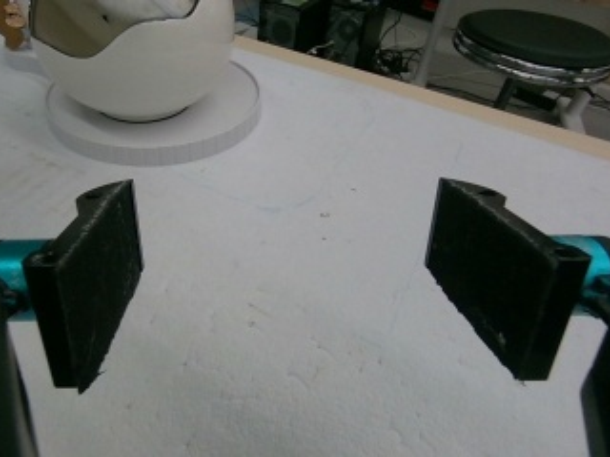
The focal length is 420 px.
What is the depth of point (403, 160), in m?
0.300
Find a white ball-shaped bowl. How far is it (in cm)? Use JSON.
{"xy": [162, 61], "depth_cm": 24.5}
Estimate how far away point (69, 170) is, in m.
0.273
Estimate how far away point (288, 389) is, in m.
0.175
